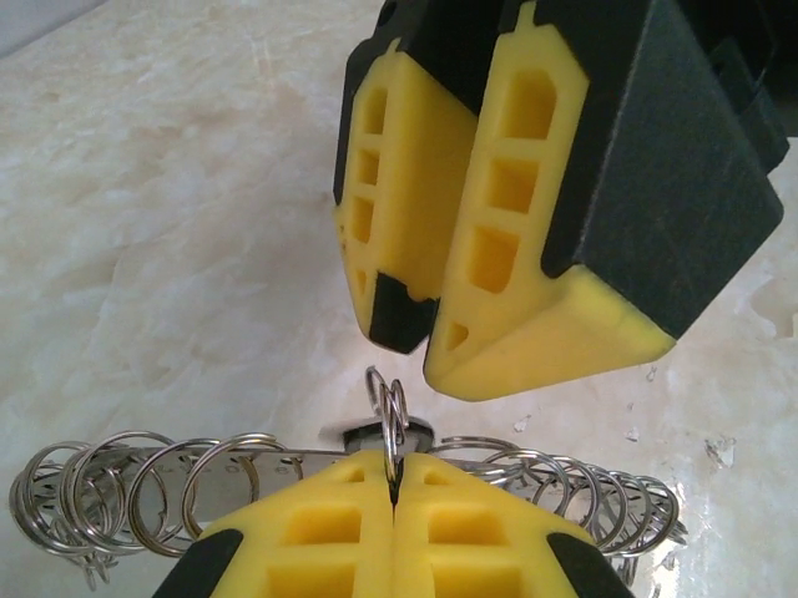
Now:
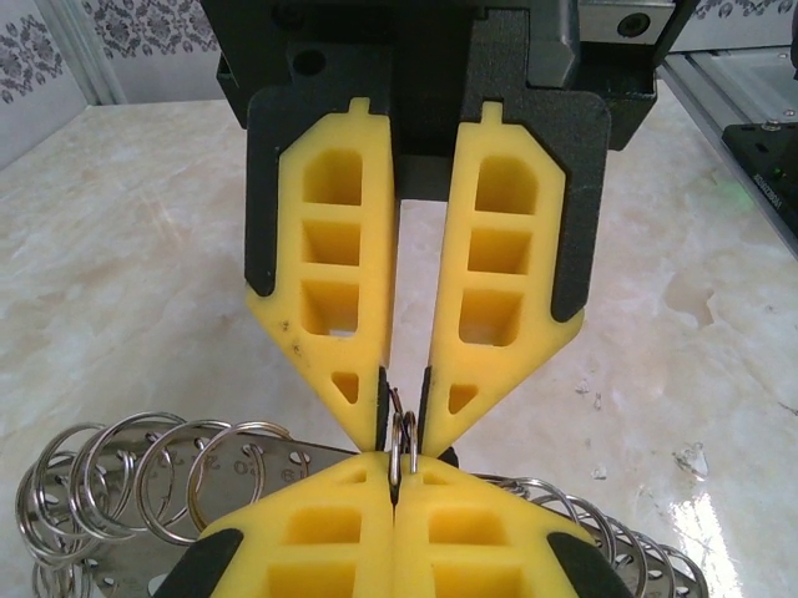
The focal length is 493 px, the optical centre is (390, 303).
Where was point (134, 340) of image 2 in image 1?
[239, 193]
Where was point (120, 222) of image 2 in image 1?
[240, 72]
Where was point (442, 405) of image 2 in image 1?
moved
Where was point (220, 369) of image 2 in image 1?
[313, 241]
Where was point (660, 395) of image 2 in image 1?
[712, 386]
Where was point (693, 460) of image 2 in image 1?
[722, 451]
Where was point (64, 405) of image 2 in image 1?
[172, 234]
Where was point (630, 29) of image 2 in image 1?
moved
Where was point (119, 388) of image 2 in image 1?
[221, 232]
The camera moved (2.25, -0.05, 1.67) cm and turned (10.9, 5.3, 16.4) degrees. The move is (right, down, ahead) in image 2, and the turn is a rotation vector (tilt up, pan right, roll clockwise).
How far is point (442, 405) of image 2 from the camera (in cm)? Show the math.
Match in image 1: it moved, so can't triangulate
Estimated depth ≈ 8.8 cm
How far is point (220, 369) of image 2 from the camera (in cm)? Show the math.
Match in image 1: (313, 241)
Lens distortion: small
Without the rotation = (313, 241) rotated by (-10.9, -5.3, -16.4) degrees = (265, 365)
Shift in x = 265 - 220 = 45 px
Pixels from centre = 265 - 390 = -125 px
Depth = (focal length × move right - pixels from centre × move ahead) / shift = (493 × 2.25 - (-125) × 1.67) / 45 = (1109.25 - (-208.75)) / 45 = 1318 / 45 = 29.3 cm
